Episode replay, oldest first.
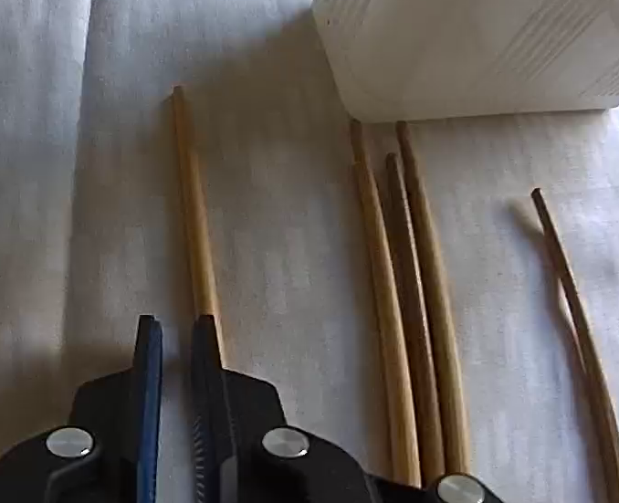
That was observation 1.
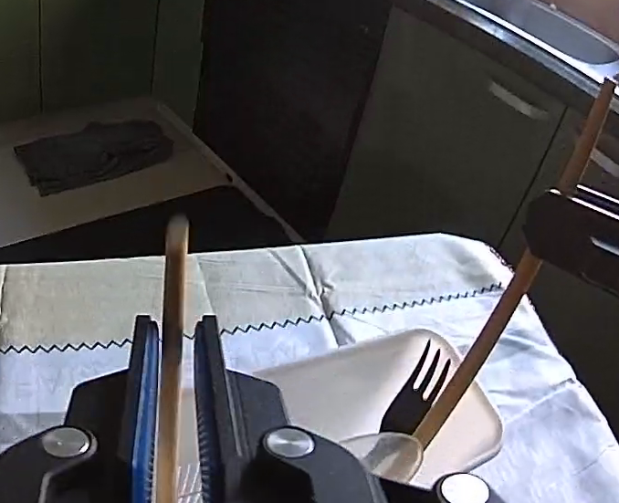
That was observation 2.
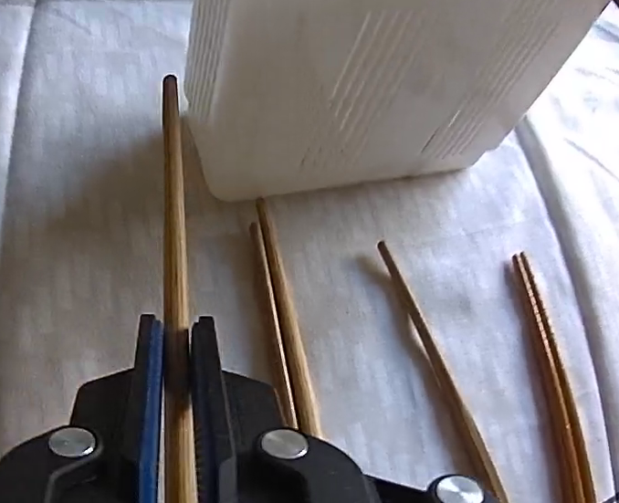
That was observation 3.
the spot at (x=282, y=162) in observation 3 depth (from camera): 19.1 cm
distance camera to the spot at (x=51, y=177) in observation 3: 19.1 cm
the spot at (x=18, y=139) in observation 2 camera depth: 161.5 cm
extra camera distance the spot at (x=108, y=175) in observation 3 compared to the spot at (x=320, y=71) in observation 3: 4.6 cm
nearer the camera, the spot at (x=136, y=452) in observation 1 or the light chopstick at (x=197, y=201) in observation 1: the spot at (x=136, y=452) in observation 1
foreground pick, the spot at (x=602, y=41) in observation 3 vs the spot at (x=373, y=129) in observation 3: the spot at (x=373, y=129) in observation 3
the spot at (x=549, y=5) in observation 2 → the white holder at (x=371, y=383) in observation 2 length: 126.8 cm
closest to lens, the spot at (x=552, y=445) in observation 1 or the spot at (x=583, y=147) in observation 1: the spot at (x=552, y=445) in observation 1
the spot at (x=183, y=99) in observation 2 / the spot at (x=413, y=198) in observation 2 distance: 91.5 cm
